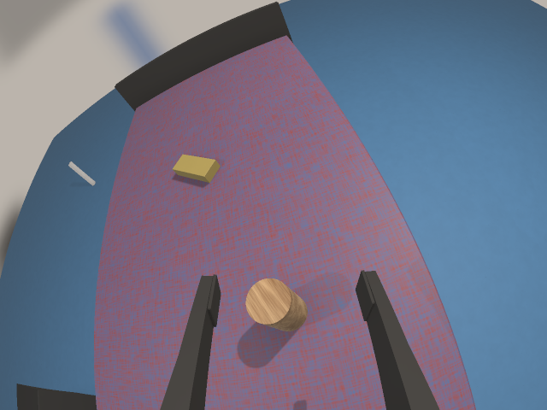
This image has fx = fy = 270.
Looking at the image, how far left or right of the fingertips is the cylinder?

left by 0.006 m

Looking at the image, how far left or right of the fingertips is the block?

left by 0.135 m

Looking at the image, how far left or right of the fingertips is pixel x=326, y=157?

right by 0.075 m

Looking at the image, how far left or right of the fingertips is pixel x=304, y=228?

right by 0.034 m

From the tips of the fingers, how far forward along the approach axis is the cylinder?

approx. 0.044 m

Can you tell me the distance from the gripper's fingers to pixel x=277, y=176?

approx. 0.269 m

